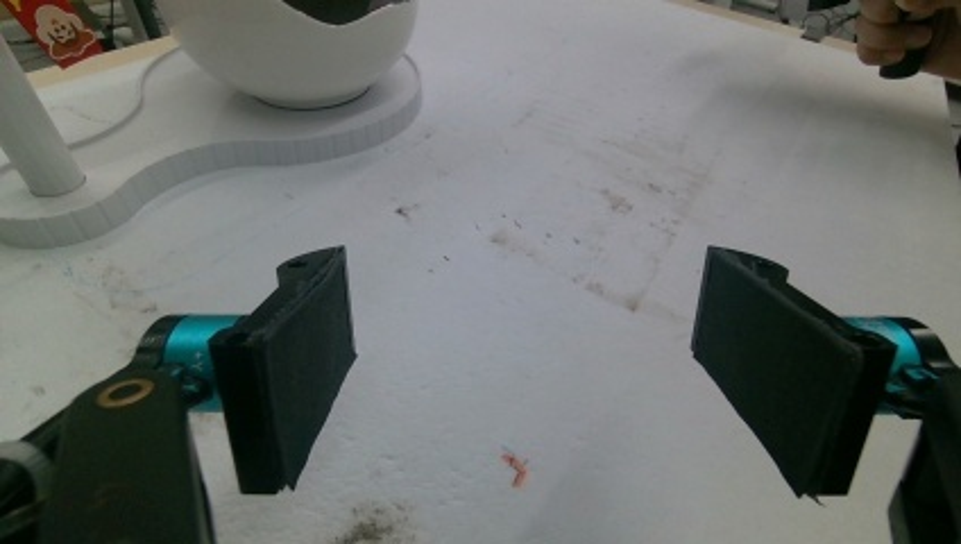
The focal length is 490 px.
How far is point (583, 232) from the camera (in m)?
0.249
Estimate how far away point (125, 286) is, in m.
0.197
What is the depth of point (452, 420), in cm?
17.0
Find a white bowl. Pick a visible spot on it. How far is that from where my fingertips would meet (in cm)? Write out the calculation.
Where the fingertips would meet: at (522, 304), depth ≈ 11.4 cm
White bowl: at (304, 62), depth ≈ 24.4 cm
Ahead = object depth − fingertip depth = 24.4 − 11.4 = 13.0 cm
Right of the fingertips ≈ -9.7 cm
Down from the fingertips ≈ -11.2 cm
Straight-line distance = √(ahead² + right² + down²) = √(13.0² + (-9.7)² + (-11.2)²) = 19.7 cm
